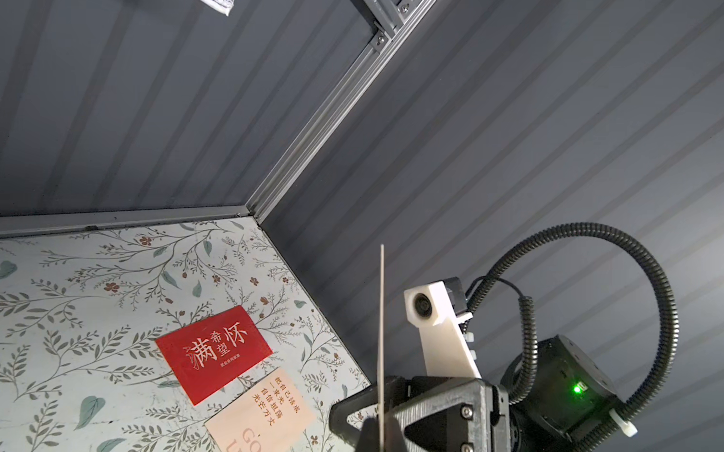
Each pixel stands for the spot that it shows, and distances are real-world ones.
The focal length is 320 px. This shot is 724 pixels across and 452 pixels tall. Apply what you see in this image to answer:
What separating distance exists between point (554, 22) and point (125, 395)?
0.752 m

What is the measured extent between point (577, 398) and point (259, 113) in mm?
553

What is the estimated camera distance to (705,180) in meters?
0.454

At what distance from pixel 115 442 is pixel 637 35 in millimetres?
819

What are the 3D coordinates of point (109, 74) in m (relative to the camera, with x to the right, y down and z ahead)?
(-0.267, -0.149, 0.370)

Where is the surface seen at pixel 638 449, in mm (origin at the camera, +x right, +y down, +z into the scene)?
(471, 356, 501)

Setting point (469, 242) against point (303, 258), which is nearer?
point (469, 242)

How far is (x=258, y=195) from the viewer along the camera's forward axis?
74.2 cm

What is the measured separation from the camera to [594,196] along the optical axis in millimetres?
508

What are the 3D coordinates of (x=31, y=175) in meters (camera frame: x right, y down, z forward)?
(-0.377, -0.052, 0.394)

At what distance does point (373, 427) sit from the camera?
3.32 inches

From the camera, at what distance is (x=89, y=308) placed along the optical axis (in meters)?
0.389

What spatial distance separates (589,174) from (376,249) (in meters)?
0.388

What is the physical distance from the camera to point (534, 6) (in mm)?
524

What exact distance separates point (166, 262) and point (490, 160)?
1.787 feet

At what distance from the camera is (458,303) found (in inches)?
8.89

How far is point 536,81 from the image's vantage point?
530 millimetres

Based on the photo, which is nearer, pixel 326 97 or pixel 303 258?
pixel 326 97

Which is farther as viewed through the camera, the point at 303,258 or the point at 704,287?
the point at 303,258

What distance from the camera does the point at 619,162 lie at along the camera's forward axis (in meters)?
0.492

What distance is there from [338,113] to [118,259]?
42.8 cm
